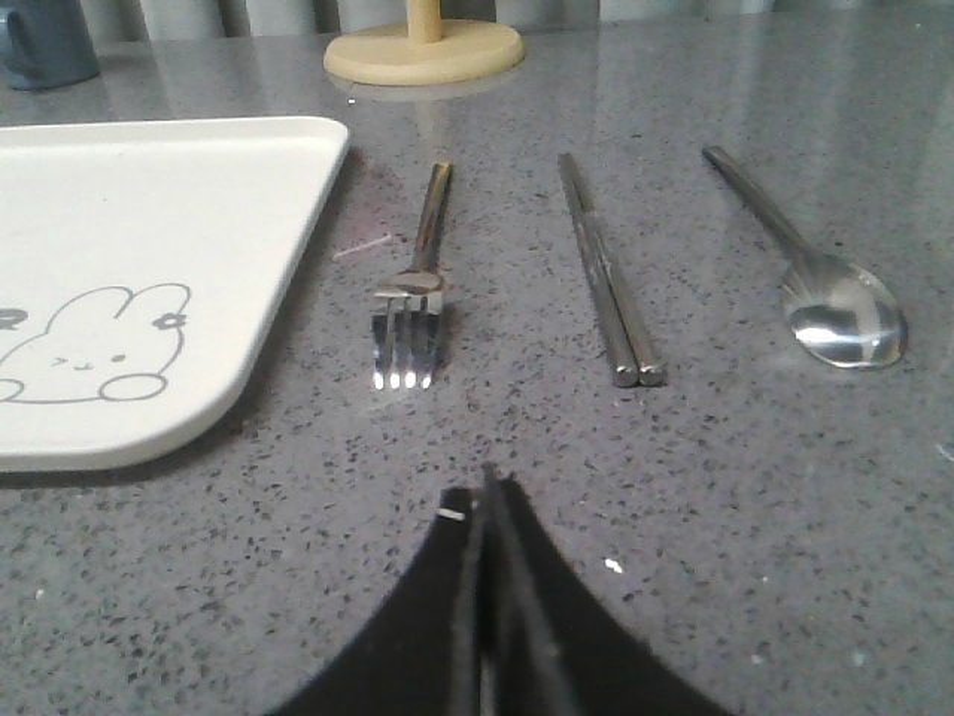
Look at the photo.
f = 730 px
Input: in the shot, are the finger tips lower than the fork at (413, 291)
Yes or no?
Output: Yes.
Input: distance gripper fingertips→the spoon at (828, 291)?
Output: Around 18.7 centimetres, I'd say.
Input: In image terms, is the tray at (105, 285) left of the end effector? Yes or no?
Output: yes
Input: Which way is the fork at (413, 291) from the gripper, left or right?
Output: From what I can see, left.
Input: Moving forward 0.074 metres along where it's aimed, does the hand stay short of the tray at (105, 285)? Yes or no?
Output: yes
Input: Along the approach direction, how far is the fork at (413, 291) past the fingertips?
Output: Around 12.4 centimetres to go.
